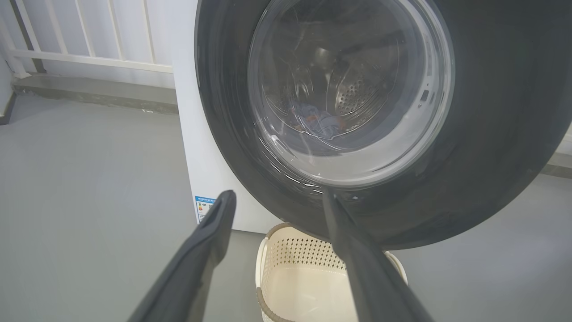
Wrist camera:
Input: Which is at a greater distance from the camera, the surface at (123, 62) or the surface at (79, 210)?
Output: The surface at (123, 62).
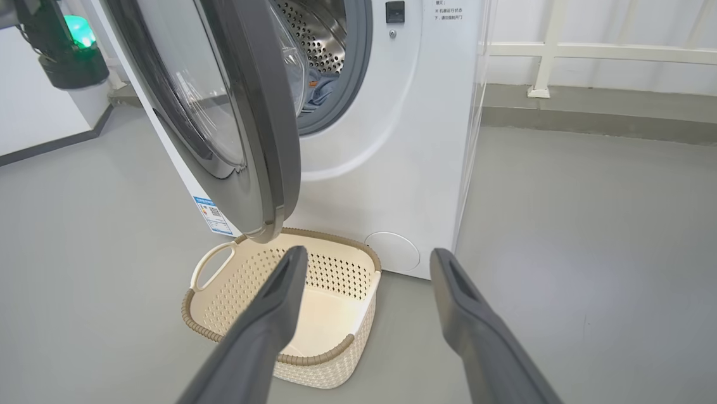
Input: Which is at a greater distance from the camera, the surface at (417, 183) or the surface at (104, 196)?
Output: The surface at (104, 196).
